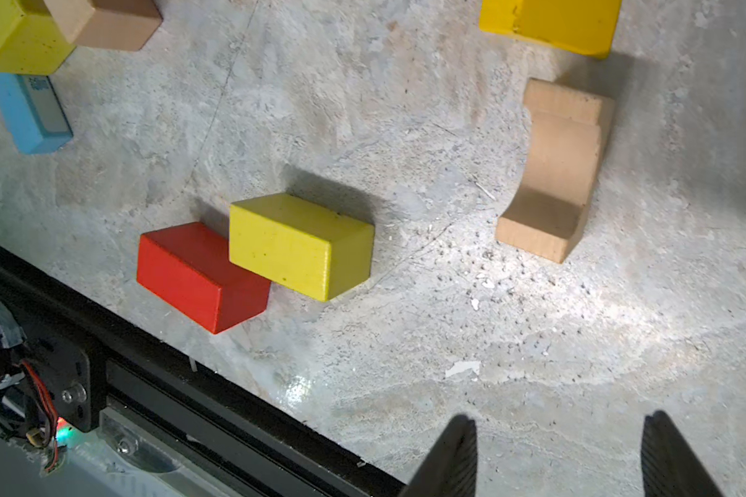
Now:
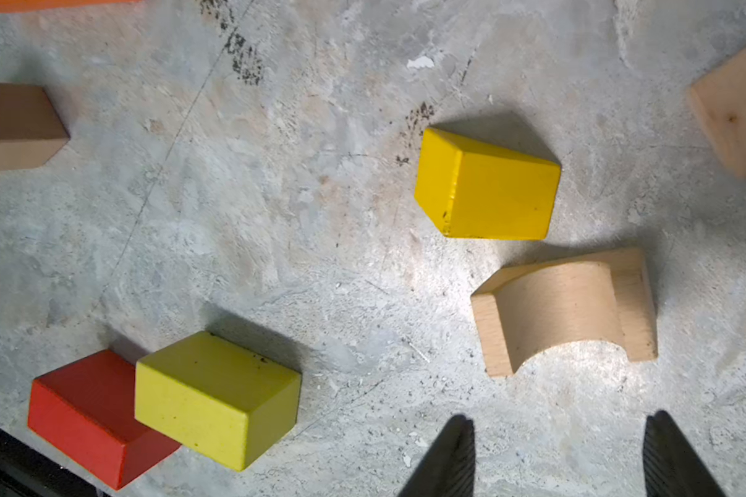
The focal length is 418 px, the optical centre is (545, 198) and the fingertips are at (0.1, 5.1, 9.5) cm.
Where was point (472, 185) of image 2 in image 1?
out of view
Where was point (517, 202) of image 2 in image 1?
[583, 10]
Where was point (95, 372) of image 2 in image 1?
[192, 234]
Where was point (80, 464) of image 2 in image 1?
[182, 313]
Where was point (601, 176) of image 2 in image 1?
out of view
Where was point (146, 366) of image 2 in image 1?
[239, 207]
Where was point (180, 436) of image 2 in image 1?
[270, 272]
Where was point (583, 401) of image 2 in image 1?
[648, 223]
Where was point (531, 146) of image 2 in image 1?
out of view
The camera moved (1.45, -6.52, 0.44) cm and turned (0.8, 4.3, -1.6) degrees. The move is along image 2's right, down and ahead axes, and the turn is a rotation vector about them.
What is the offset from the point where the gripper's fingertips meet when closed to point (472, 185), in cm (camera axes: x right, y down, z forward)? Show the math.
Match in image 1: out of view, so can't triangulate
Depth by eye ≈ 14.1 cm
Right of the camera = (x − centre x) × depth ÷ focal length = (472 − 545) × 14.1 ÷ 418 = -2.5 cm
Down from the camera = (y − centre y) × depth ÷ focal length = (185 − 198) × 14.1 ÷ 418 = -0.4 cm
From the fingertips = (right, down, depth) − fingertips = (-2.5, -0.4, 14.1) − (0.1, 5.1, 9.5) = (-2.6, -5.5, 4.6) cm
Between the fingers? no
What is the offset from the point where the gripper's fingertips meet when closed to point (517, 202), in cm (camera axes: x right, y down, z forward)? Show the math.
Match in image 1: (583, 10)
Lens distortion: small
Without the rotation = (583, 10) rotated by (-0.8, -4.3, 1.6) degrees = (556, 18)
Shift in y = 18 − 202 = -184 px
Pixels from centre = 18 − 198 = -180 px
Depth = (focal length × move down − pixels from centre × move ahead) ÷ shift = (418 × (-6.52) − (-180) × 0.44) ÷ (-184) = (-2725.36 − (-79.2)) ÷ (-184) = -2646.16 ÷ (-184) = 14.4 cm
Right of the camera = (x − centre x) × depth ÷ focal length = (517 − 545) × 14.4 ÷ 418 = -1.0 cm
Down from the camera = (y − centre y) × depth ÷ focal length = (202 − 198) × 14.4 ÷ 418 = 0.1 cm
From the fingertips = (right, down, depth) − fingertips = (-1.0, 0.1, 14.4) − (0.1, 5.1, 9.5) = (-1.1, -5.0, 4.9) cm
Between the fingers? no
